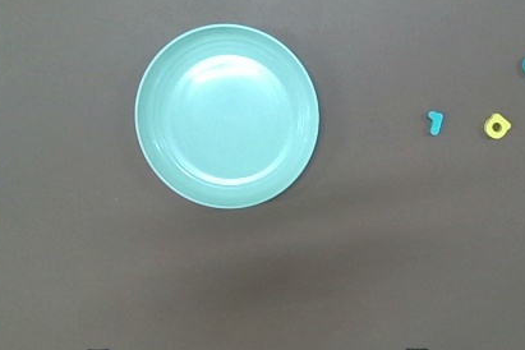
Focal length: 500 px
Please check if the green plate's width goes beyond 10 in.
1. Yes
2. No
2
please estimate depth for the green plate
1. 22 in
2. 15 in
1
